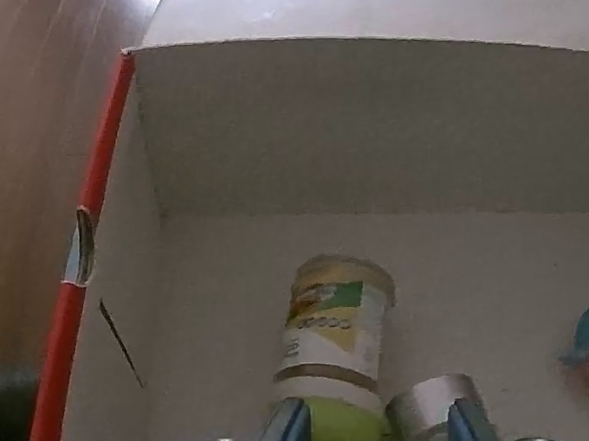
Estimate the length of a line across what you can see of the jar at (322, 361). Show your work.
Actual size ≈ 3.8 cm
Edge pixels: (279, 360), (378, 364)
Size in the image = sqrt((378 - 279)^2 + (364 - 360)^2) = 99 px
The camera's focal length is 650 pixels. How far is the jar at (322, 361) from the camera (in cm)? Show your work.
Distance from the camera = focal length * actual size / size in the image = 650 * 3.8 / 99 = 24.9 cm
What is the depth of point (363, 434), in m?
0.240
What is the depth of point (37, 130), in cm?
143.4
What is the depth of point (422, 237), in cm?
33.7
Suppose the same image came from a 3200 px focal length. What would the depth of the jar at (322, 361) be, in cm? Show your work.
Distance from the camera = focal length * actual size / size in the image = 3200 * 3.8 / 99 = 122.8 cm
